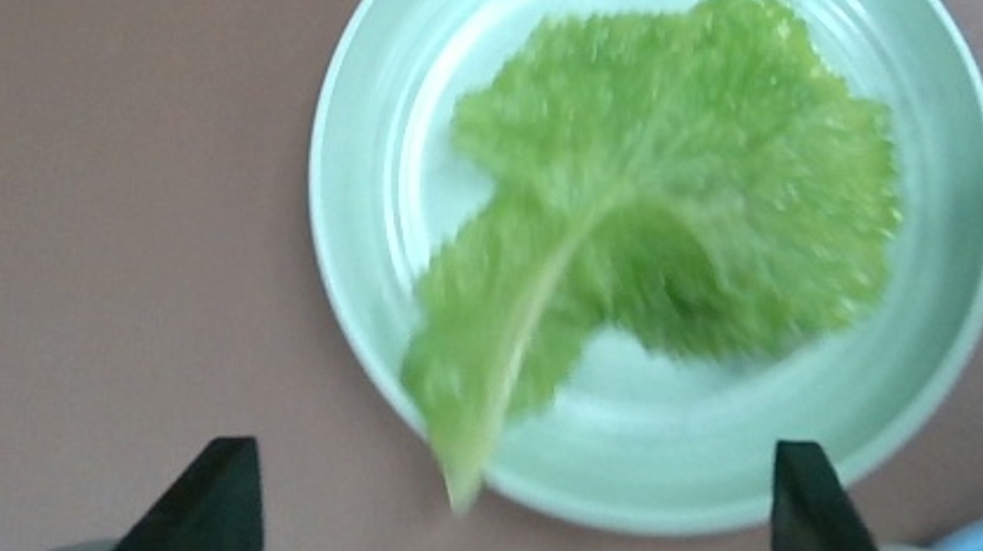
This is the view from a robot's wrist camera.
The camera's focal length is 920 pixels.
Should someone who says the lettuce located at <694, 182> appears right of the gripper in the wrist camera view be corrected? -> no
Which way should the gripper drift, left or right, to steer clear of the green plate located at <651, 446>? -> left
